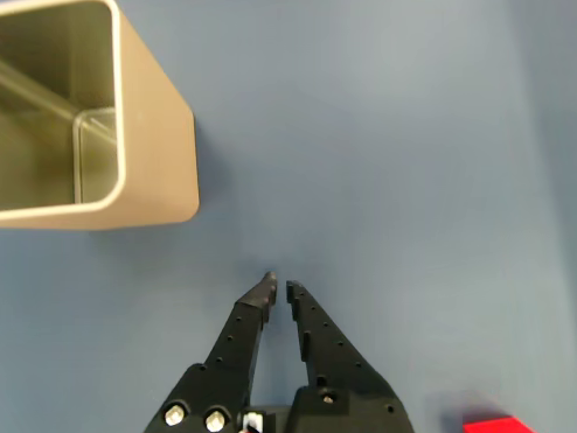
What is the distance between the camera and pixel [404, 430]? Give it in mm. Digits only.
74

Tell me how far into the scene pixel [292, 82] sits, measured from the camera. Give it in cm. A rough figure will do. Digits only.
18

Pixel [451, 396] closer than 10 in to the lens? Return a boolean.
True

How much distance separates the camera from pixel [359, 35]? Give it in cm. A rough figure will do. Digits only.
19

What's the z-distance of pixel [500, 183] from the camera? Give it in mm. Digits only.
179

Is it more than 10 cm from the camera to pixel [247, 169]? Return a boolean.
True

